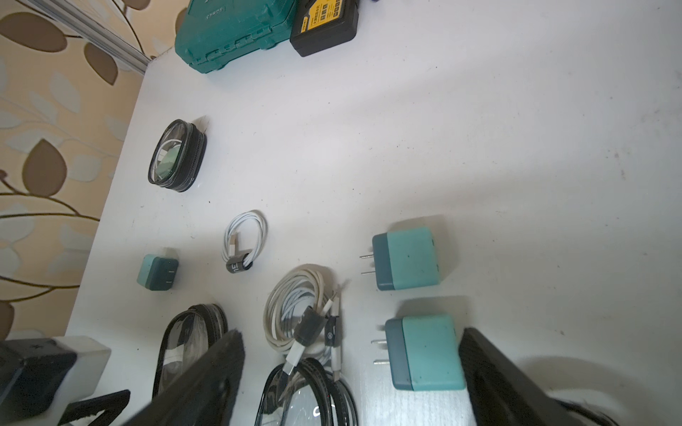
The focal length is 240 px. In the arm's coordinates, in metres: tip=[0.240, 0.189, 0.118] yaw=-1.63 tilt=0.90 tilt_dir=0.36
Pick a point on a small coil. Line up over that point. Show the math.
Small coil: at (229, 244)
Where the gripper would land: (403, 324)
Error right in the image ≈ -0.222 m
Error up in the image ≈ 0.075 m
Image right, in the arm's axes = (cos(yaw), sin(yaw)) = (cos(-1.63), sin(-1.63)) = (-0.059, -0.998)
Image up, in the arm's axes = (-sin(yaw), cos(yaw)) = (0.998, -0.059)
Move = error right × image right + error up × image up = -0.222 × (-0.059, -0.998) + 0.075 × (0.998, -0.059) = (0.088, 0.217) m
Goal = tip + move = (0.240, 0.189) + (0.088, 0.217) = (0.328, 0.406) m
Length of the move = √(0.088² + 0.217²) = 0.234 m
Lined up already (within 0.02 m)? 0.234 ≥ 0.02, so no
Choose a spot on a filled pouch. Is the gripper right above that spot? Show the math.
Filled pouch: at (176, 155)
Where the gripper would land: (403, 324)
Error right in the image ≈ -0.334 m
Error up in the image ≈ 0.207 m
Image right, in the arm's axes = (cos(yaw), sin(yaw)) = (cos(-1.63), sin(-1.63)) = (-0.059, -0.998)
Image up, in the arm's axes = (-sin(yaw), cos(yaw)) = (0.998, -0.059)
Move = error right × image right + error up × image up = -0.334 × (-0.059, -0.998) + 0.207 × (0.998, -0.059) = (0.226, 0.321) m
Goal = tip + move = (0.240, 0.189) + (0.226, 0.321) = (0.466, 0.510) m
Length of the move = √(0.226² + 0.321²) = 0.393 m
Lined up (within 0.02 m)? 0.393 ≥ 0.02, so no
